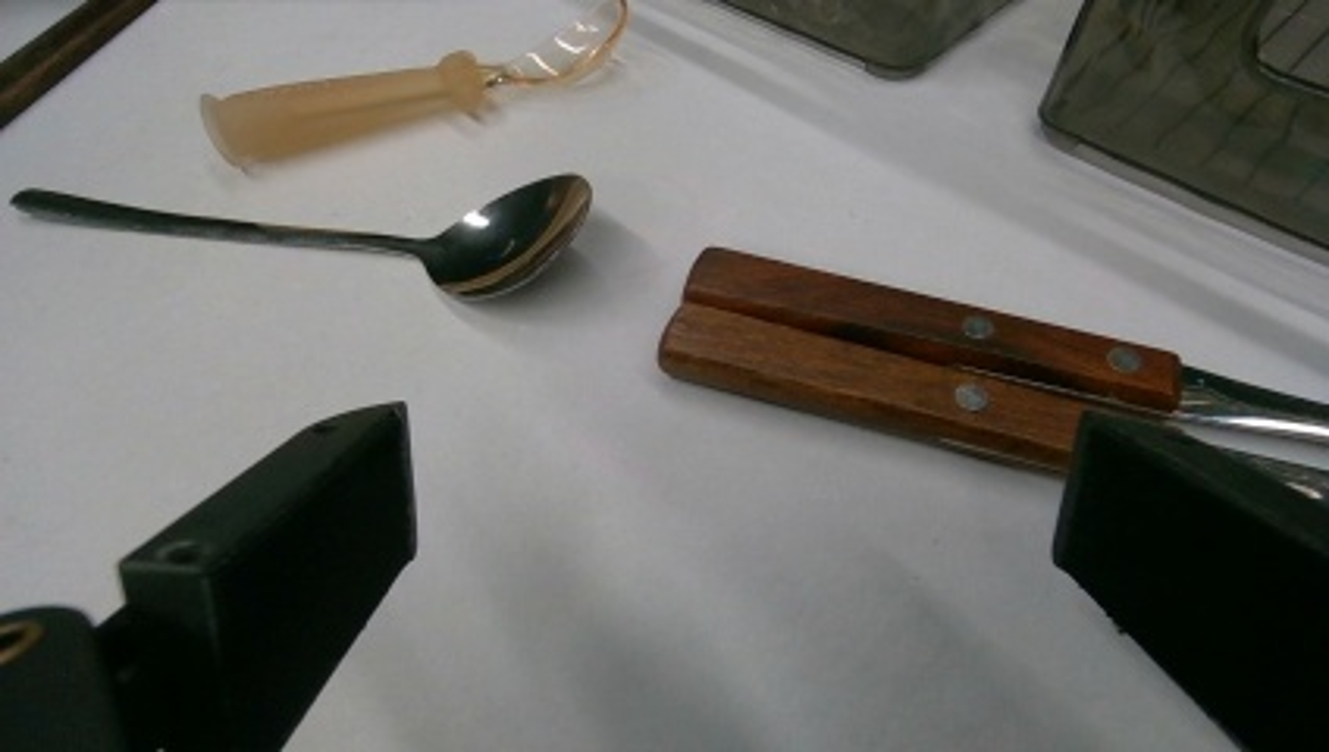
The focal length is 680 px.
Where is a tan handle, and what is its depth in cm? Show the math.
Location: (271, 123)
Edges: (209, 134), (484, 83)
Apparent span = √((484 - 209)² + (134 - 83)²) = 280 px
Physical span ≈ 7.9 cm
Depth = focal length × physical span / apparent span = 680 × 7.9 / 280 = 19.2 cm
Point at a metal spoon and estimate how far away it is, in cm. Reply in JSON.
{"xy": [490, 252], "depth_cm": 15.5}
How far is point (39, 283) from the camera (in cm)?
18.4
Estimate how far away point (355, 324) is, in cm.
16.4
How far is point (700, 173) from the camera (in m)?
0.183
